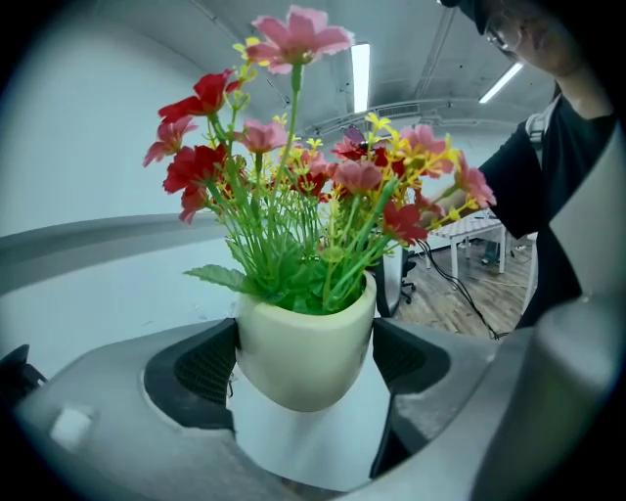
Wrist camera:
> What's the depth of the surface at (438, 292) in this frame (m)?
1.58
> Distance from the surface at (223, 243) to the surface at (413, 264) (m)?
2.15
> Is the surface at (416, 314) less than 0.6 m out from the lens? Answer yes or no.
no
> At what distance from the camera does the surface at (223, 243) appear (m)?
1.09
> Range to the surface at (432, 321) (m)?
1.17
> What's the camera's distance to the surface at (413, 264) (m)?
1.69
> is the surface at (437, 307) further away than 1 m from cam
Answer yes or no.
yes
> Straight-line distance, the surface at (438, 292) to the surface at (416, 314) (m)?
0.62
